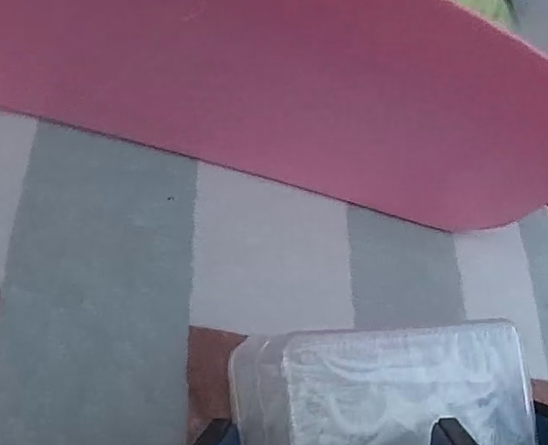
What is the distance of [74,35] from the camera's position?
0.18 metres

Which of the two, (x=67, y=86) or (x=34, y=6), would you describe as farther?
(x=67, y=86)

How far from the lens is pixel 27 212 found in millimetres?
198

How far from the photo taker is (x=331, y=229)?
261mm

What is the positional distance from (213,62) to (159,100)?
2.6 cm

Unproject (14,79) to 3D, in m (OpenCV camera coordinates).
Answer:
(-0.087, -0.049, 0.197)

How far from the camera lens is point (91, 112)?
8.43 inches

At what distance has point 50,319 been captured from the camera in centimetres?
18.5

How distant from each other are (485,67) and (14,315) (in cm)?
16.6

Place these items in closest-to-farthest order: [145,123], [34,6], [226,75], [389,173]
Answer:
[34,6] → [226,75] → [145,123] → [389,173]

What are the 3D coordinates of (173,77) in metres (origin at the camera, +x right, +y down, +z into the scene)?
(-0.033, -0.047, 0.201)

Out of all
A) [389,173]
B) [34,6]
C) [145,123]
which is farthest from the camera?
[389,173]

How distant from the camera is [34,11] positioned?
0.562 ft

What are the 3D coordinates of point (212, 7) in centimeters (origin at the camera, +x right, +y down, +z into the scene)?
(-1.8, -6.2, 17.5)

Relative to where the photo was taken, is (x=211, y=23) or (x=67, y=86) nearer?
(x=211, y=23)

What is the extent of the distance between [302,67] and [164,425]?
119 mm

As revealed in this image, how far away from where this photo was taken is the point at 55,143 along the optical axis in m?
0.21

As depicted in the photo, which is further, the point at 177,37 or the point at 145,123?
the point at 145,123

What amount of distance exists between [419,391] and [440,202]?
130mm

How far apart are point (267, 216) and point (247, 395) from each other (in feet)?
0.35

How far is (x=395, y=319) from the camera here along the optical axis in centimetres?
25.4

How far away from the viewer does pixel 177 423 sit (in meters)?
0.19

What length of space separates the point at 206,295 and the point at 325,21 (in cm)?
9.9
